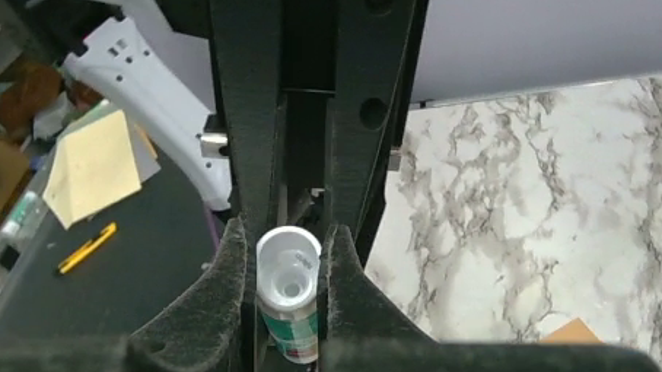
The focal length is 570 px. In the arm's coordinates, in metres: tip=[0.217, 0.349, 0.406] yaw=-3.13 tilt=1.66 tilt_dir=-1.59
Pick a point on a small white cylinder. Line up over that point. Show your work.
Small white cylinder: at (289, 250)
Spot straight below the gripper: below the image
Gap right in the image ≈ -0.001 m
Gap up in the image ≈ -0.009 m, after correcting for the viewing angle (in raw pixels, the point is above the landing spot)
Image right, in the arm's axes = (cos(yaw), sin(yaw)) = (cos(-3.13), sin(-3.13)) = (-1.000, -0.012)
Image up, in the arm's axes = (-sin(yaw), cos(yaw)) = (0.012, -1.000)
Move = gap right × image right + gap up × image up = -0.001 × (-1.000, -0.012) + (-0.009) × (0.012, -1.000) = (0.001, 0.009) m
New position = tip + move = (0.217, 0.349) + (0.001, 0.009) = (0.218, 0.358) m
Distance to move = √(0.001² + 0.009²) = 0.009 m
Lined up before moving (within 0.02 m)? 0.009 < 0.02, so yes
